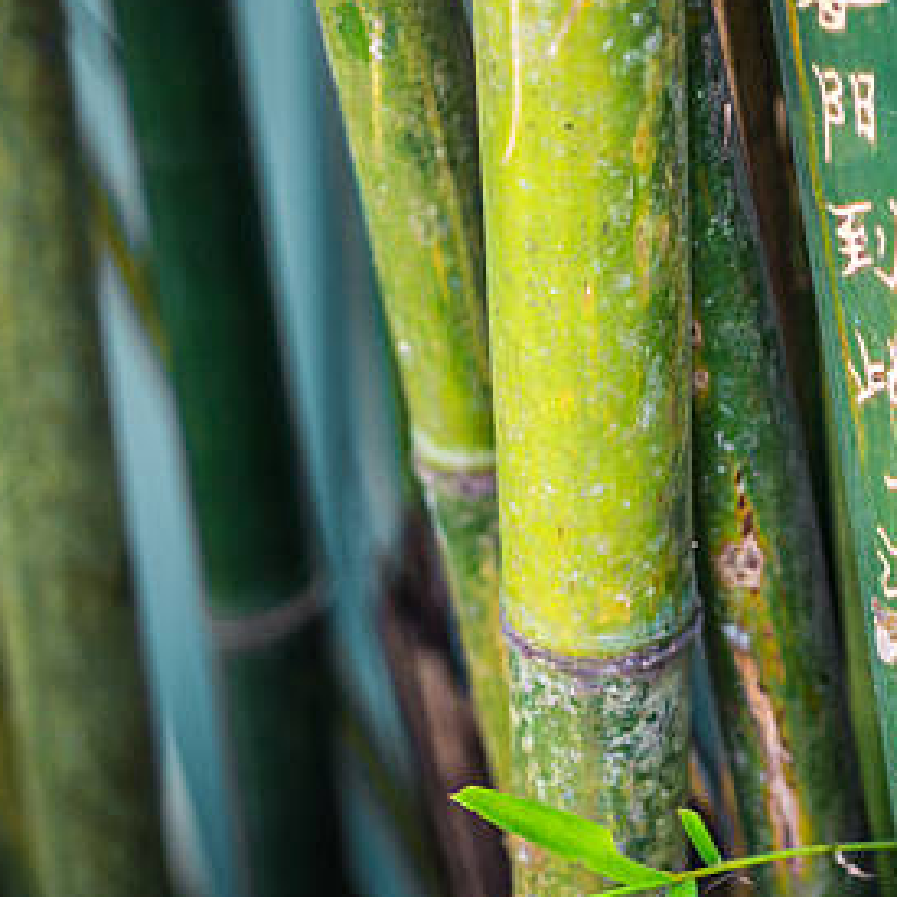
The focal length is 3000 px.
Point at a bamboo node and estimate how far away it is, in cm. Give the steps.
Position in the image: (608, 663)
Endpoints: (510, 650), (693, 640)
Size in the image = √((693 - 510)² + (650 - 640)²) = 183 px
True size ≈ 6.8 cm
Depth = focal length × true size / size in the image = 3000 × 6.8 / 183 = 111.5 cm
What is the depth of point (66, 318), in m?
1.47
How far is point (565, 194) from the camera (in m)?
1.02
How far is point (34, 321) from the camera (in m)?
1.46
